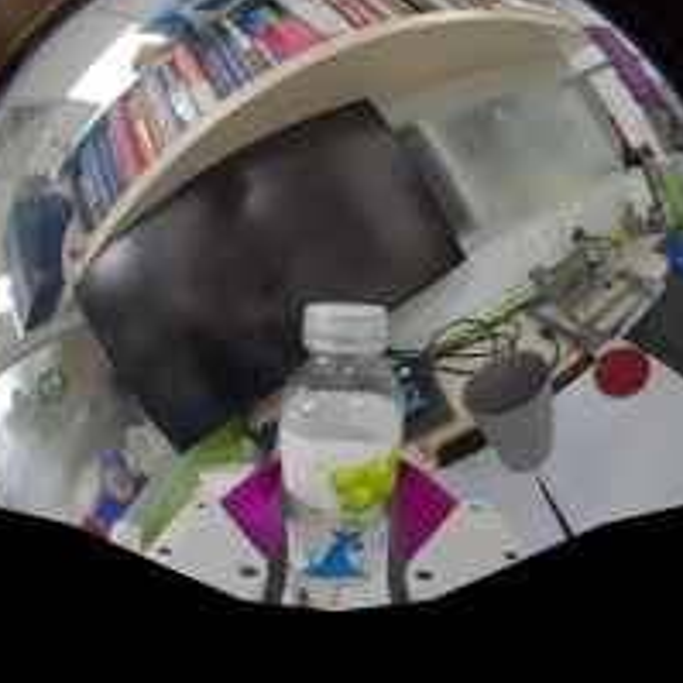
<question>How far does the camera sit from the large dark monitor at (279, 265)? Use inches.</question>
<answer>It's 15.2 inches away.</answer>
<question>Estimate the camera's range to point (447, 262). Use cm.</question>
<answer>The depth is 43.8 centimeters.</answer>
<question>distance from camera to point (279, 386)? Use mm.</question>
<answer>Looks like 419 millimeters.</answer>
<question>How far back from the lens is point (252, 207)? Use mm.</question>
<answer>The depth is 363 millimeters.</answer>
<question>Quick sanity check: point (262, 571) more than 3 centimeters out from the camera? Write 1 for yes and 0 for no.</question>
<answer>1</answer>
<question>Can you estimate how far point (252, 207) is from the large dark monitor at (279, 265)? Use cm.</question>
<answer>About 9.1 centimeters.</answer>
